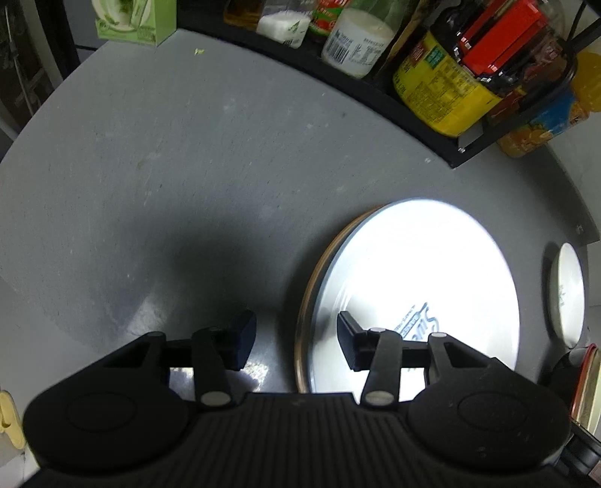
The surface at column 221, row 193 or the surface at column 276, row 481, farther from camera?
surface at column 221, row 193

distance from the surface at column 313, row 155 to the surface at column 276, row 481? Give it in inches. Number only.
8.3

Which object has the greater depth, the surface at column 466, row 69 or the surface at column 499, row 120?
surface at column 499, row 120

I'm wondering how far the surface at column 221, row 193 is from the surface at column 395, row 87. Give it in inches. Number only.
8.0

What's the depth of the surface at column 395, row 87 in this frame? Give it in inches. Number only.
9.2

